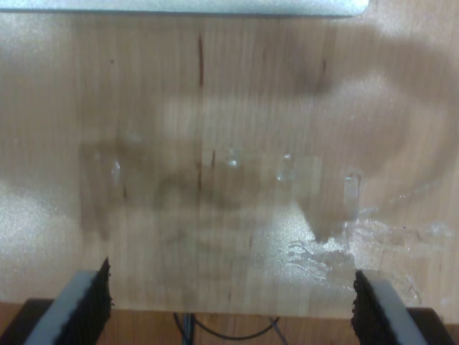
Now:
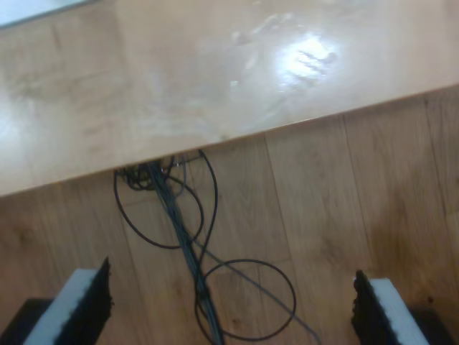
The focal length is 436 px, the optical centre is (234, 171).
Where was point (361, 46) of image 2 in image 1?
out of view
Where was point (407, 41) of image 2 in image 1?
out of view
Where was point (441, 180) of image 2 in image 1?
out of view
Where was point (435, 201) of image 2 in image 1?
out of view
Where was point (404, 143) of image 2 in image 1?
out of view
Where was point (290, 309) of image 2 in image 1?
out of view
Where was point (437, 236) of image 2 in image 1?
out of view
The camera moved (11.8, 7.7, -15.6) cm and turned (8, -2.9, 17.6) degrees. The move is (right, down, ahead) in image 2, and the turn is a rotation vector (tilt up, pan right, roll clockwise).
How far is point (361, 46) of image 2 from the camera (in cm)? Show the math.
In image 1: out of view, so can't triangulate
Depth ≈ 30.4 cm
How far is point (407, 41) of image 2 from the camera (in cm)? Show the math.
In image 1: out of view, so can't triangulate
Depth ≈ 30.2 cm
